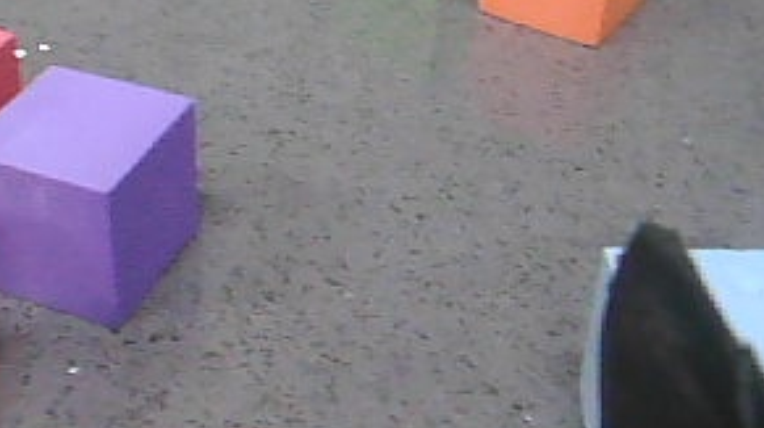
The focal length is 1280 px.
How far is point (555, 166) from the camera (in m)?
0.52
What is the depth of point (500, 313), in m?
0.45
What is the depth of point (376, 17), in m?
0.63
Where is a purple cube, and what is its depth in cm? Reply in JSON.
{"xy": [77, 190], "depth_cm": 41.6}
